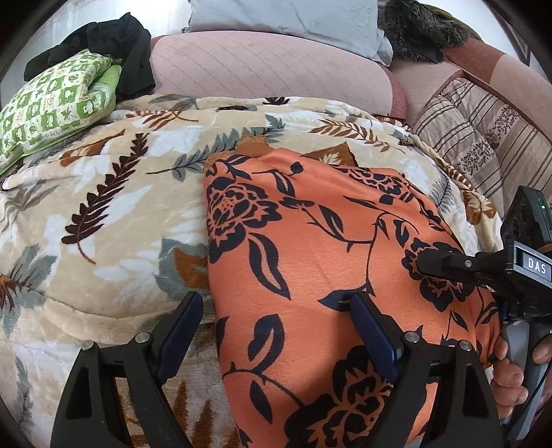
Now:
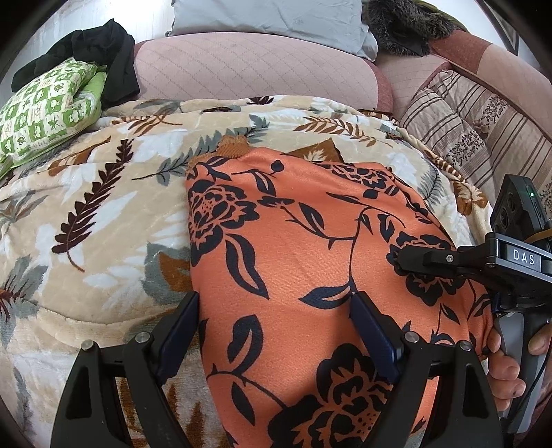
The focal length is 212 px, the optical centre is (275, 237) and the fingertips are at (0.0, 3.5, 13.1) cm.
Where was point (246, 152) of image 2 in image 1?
[266, 152]
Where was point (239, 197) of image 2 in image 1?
[260, 197]
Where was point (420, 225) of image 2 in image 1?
[432, 233]
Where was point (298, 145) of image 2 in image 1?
[314, 147]
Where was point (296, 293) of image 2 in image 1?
[315, 295]
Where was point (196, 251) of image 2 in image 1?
[216, 248]
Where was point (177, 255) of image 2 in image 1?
[192, 251]
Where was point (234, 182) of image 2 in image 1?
[254, 181]
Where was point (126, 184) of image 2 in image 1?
[140, 177]
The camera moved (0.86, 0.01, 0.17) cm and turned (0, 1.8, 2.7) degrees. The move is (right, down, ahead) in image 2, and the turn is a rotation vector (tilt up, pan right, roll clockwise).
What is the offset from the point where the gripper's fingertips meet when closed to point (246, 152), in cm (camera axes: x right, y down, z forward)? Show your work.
Same point in image 1: (266, 152)
Lens distortion: small
Corrected for the turn = (266, 152) rotated by (0, -1.8, -2.7) degrees = (255, 152)
Shift in x = 255 - 246 = 9 px, too small to triangulate
Depth by eye: about 17.9 cm
Right of the camera: about -2.6 cm
Down from the camera: about -7.6 cm
From the fingertips = (right, down, depth) - fingertips = (-2.6, -7.6, 17.9) - (0.0, 3.5, 13.1) = (-2.6, -11.1, 4.8) cm
Is that point where the fingertips would close? no
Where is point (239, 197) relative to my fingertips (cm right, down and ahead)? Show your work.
Same point in image 1: (260, 197)
Lens distortion: too large to triangulate
Depth by eye: about 13.7 cm
Right of the camera = (x - centre x) * depth / focal length = (239 - 275) * 13.7 / 212 = -2.3 cm
Down from the camera = (y - centre y) * depth / focal length = (197 - 237) * 13.7 / 212 = -2.6 cm
From the fingertips = (right, down, depth) - fingertips = (-2.3, -2.6, 13.7) - (0.0, 3.5, 13.1) = (-2.3, -6.1, 0.6) cm
Is that point where the fingertips would close? no
